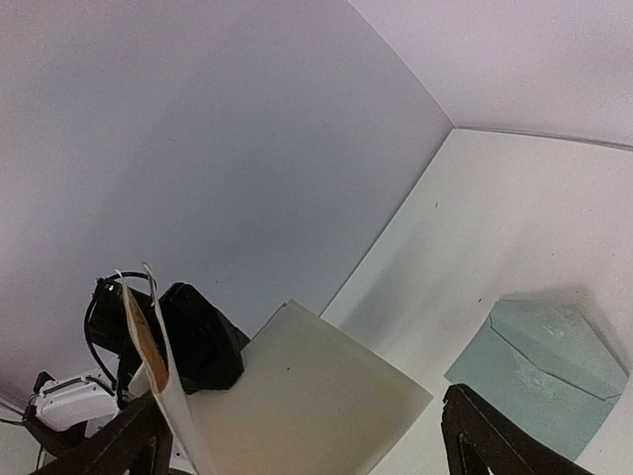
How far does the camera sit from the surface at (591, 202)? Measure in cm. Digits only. 37.1
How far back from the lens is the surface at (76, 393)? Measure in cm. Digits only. 32.8
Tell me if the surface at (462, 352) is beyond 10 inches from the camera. yes
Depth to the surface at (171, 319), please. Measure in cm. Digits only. 23.4
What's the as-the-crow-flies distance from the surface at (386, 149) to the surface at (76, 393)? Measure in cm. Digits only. 67.0
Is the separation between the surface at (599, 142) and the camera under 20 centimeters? no
